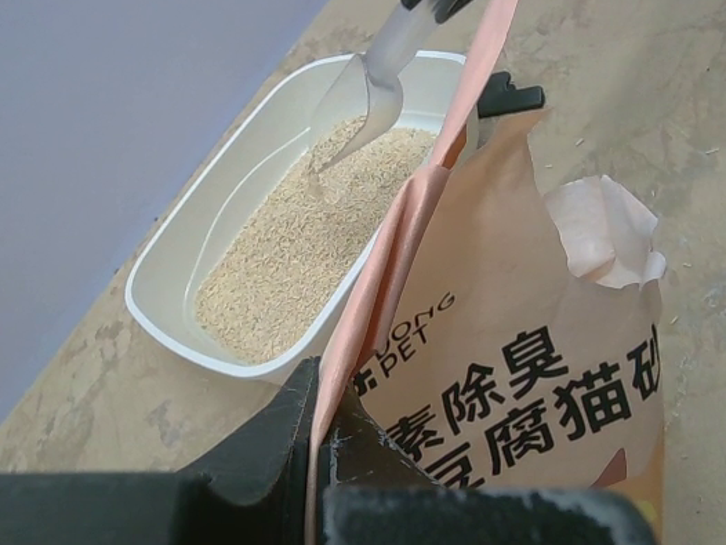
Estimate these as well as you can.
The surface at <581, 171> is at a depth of 18 inches.
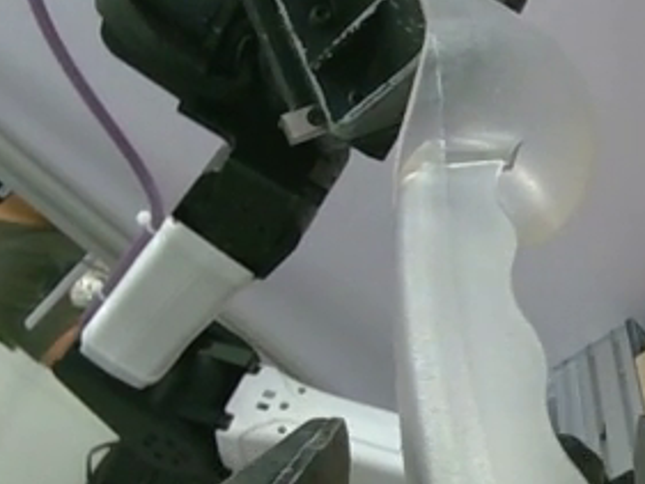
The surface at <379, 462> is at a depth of 22 inches.
